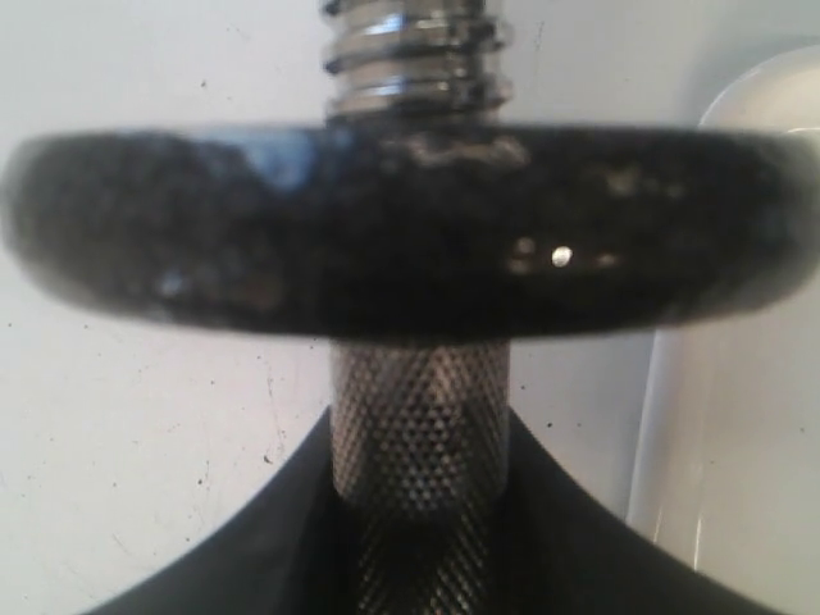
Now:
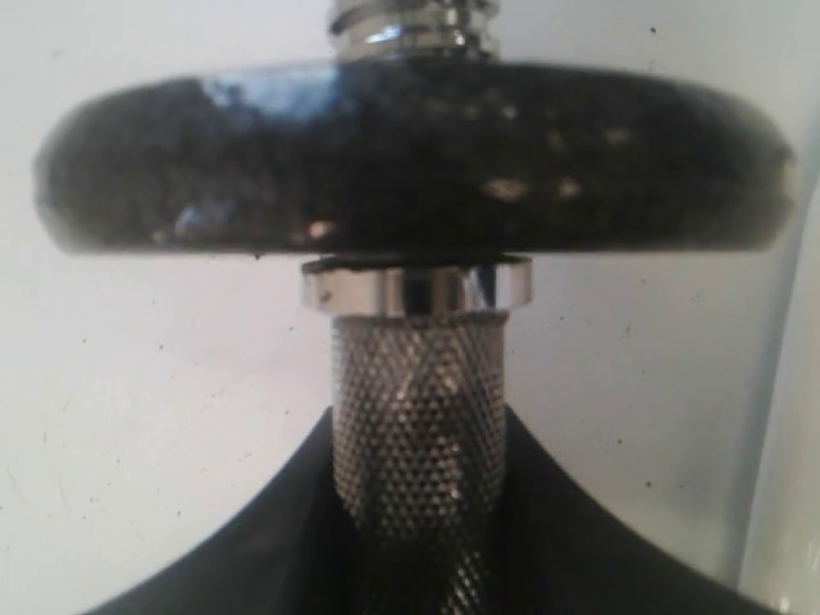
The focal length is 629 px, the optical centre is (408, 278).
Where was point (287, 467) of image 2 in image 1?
on the gripper
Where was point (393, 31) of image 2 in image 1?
moved
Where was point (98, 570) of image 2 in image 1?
[42, 530]
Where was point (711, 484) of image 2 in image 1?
[613, 409]
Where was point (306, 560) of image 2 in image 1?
on the gripper
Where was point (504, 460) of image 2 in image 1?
on the gripper
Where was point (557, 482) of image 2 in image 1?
on the gripper
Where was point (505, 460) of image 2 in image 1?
on the gripper
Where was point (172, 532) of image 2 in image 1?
[111, 488]
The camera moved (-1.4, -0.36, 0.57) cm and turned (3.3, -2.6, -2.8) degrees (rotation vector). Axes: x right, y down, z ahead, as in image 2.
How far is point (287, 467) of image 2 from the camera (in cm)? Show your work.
In image 1: it moves with the camera, so can't triangulate
Depth by eye ≈ 9.1 cm
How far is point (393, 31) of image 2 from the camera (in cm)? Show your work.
In image 1: it moved, so can't triangulate
Depth by eye ≈ 7.3 cm
